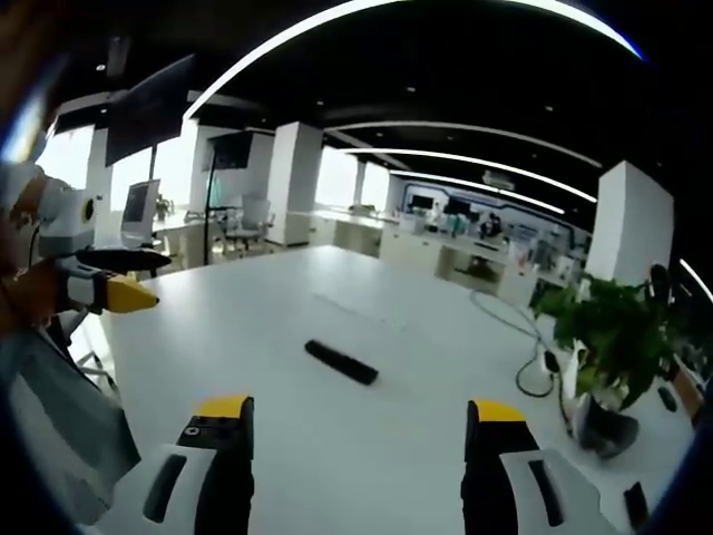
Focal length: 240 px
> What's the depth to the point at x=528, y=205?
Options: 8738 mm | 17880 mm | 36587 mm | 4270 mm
4270 mm
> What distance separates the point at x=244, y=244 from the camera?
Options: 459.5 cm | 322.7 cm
322.7 cm
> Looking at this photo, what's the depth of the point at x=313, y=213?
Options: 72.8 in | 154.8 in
154.8 in
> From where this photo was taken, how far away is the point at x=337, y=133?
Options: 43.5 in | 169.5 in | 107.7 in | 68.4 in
169.5 in
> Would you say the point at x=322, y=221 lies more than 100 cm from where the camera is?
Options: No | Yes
Yes
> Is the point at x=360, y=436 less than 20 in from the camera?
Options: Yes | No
Yes
